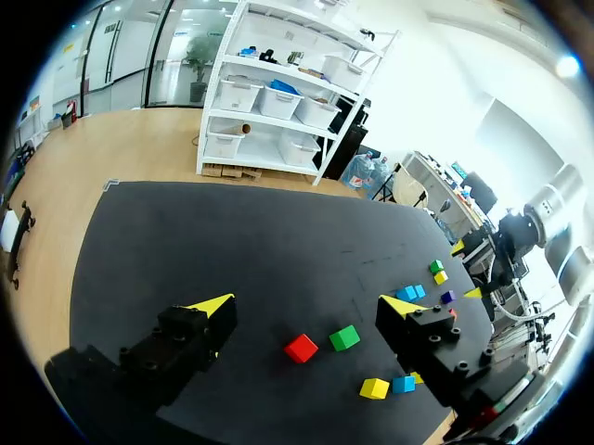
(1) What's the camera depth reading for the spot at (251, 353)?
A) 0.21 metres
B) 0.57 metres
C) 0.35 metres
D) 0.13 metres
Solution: A
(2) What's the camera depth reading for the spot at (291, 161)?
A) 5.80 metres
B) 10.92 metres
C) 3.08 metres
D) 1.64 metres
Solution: D
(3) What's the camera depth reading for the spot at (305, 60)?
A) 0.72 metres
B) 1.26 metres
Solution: B
